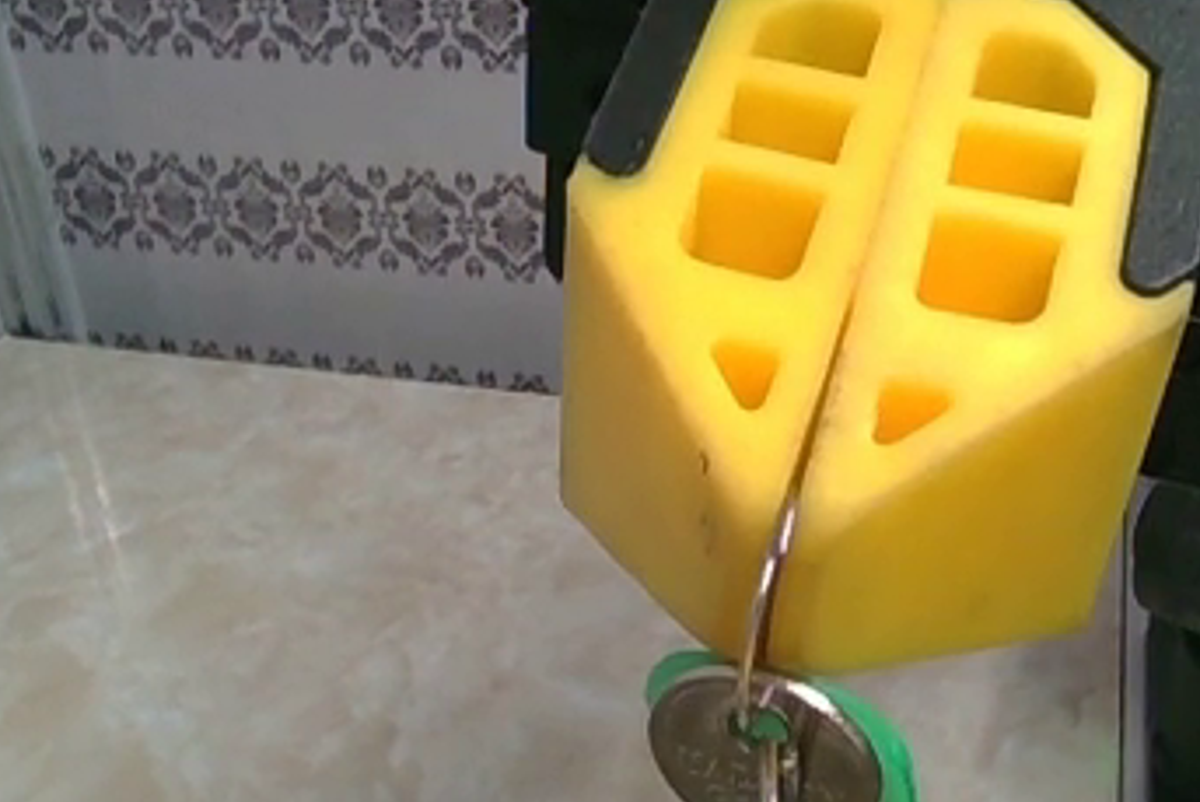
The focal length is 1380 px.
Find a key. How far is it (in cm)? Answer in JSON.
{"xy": [704, 754], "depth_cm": 10.7}
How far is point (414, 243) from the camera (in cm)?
86.6
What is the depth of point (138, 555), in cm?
66.8
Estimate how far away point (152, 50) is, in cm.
84.7
